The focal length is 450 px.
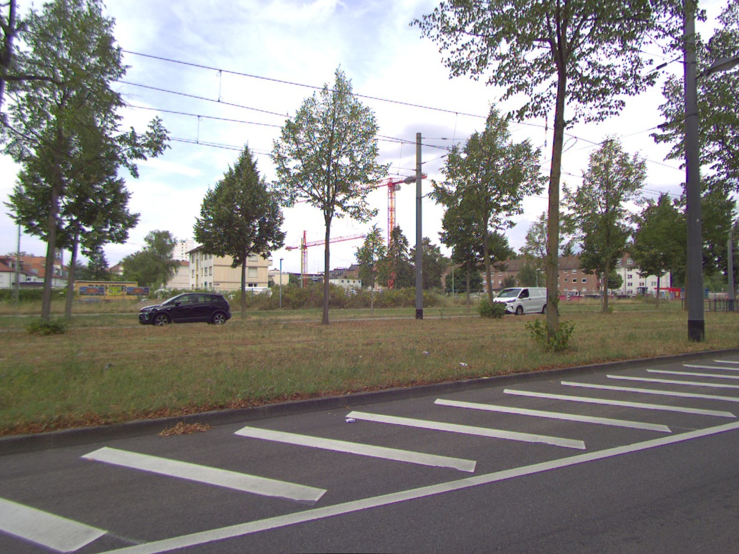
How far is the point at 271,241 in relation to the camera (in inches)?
1241

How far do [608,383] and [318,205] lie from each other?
14988mm

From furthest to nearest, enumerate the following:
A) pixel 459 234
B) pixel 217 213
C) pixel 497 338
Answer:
pixel 459 234 > pixel 217 213 > pixel 497 338

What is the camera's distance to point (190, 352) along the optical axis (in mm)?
8497

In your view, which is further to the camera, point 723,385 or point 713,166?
point 713,166

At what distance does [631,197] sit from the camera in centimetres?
2851

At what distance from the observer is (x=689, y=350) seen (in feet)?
33.2

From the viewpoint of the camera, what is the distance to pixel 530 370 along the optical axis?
24.5 ft

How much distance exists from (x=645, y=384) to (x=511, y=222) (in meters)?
20.1

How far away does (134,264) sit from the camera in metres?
72.4

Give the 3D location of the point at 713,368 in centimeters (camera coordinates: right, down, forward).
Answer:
(623, 160, 854)

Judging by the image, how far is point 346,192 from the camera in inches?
731

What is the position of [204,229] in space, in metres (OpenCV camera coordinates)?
(-10.68, -2.95, 29.00)

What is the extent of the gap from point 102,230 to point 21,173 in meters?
4.59

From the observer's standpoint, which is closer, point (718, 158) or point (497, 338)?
point (497, 338)

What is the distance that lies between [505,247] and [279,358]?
116 ft

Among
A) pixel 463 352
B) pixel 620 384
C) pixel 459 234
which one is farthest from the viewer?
pixel 459 234

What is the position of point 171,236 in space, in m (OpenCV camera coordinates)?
(-33.29, -6.57, 75.05)

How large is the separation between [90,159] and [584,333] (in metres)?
17.1

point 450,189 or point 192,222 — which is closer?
point 450,189

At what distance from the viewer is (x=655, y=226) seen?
34043 mm

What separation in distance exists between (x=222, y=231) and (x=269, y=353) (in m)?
21.0

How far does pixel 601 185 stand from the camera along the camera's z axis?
94.1 feet
